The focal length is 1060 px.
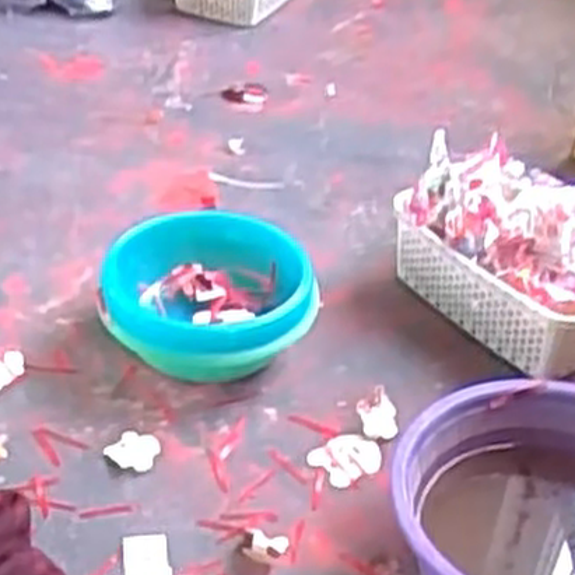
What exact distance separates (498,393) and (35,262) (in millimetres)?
654

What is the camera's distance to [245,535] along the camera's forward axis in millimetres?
998

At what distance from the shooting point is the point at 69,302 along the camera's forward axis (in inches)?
50.76

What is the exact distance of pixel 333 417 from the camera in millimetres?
1128

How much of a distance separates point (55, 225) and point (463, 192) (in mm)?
558

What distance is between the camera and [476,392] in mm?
1018

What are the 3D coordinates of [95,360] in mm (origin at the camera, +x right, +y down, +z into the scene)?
(-218, 83, 1200)

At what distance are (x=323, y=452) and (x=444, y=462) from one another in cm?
14.1

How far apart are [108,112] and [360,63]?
443 mm

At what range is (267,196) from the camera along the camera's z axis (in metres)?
1.513

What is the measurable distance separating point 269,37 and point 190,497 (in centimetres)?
106.8

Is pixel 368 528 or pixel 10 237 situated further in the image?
pixel 10 237

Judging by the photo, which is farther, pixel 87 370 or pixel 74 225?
pixel 74 225

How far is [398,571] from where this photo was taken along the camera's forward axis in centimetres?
97.7

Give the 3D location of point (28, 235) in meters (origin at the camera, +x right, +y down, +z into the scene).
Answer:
(-0.348, -0.069, 1.436)

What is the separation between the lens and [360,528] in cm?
102.1

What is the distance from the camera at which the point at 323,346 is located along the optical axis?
1.273 metres

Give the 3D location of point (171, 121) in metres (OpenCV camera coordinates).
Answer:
(-0.180, -0.255, 1.676)

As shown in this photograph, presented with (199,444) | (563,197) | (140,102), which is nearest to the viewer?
(199,444)

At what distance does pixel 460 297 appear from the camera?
1.230 m

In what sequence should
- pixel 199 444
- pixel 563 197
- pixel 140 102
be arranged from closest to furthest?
pixel 199 444
pixel 563 197
pixel 140 102

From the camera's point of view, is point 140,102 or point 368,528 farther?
point 140,102

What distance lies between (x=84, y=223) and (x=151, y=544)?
61.6cm
